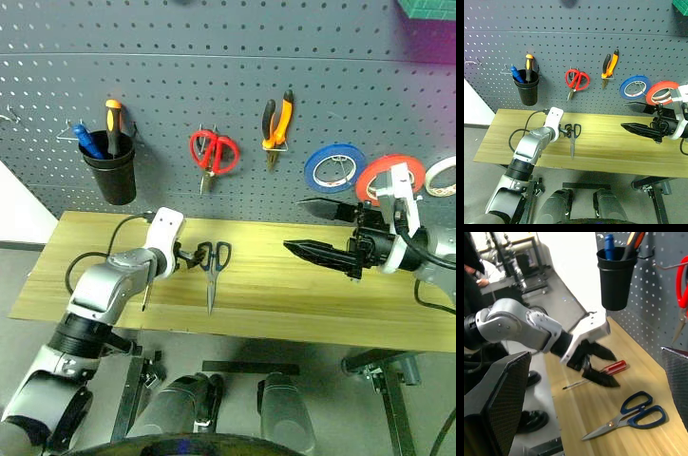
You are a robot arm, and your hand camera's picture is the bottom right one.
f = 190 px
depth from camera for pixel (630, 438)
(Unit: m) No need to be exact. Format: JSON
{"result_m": 0.35}

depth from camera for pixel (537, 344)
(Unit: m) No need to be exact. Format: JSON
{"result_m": 0.34}

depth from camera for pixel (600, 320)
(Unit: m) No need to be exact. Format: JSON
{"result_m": 0.33}

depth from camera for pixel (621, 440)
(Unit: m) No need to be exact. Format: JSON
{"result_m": 0.35}

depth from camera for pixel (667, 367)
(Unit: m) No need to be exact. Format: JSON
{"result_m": 0.10}

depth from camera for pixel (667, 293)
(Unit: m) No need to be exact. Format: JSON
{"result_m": 0.36}

